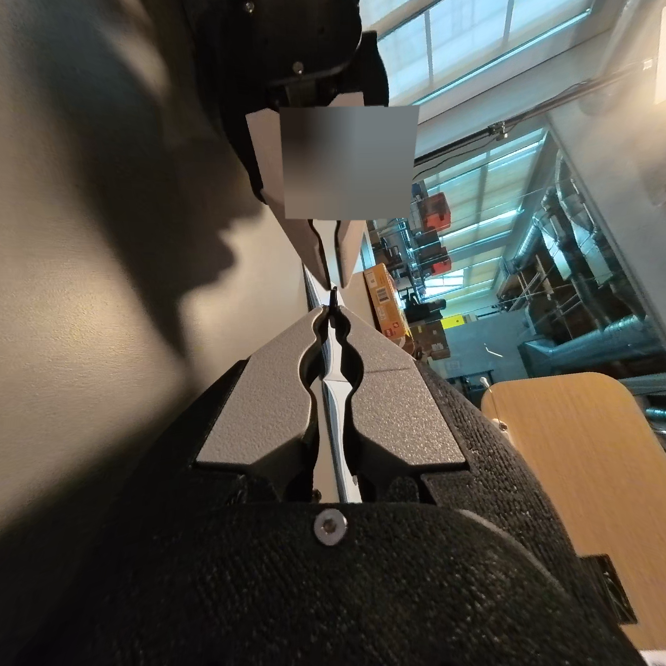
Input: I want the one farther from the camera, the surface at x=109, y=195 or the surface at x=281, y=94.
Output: The surface at x=281, y=94, it's more distant.
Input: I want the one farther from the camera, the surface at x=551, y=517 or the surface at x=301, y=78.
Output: The surface at x=301, y=78, it's more distant.
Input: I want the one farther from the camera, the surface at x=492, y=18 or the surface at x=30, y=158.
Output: The surface at x=492, y=18, it's more distant.
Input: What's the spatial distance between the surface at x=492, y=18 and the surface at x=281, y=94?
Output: Somewhere around 3.777 m.
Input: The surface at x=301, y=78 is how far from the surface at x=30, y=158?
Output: Close to 0.130 m.
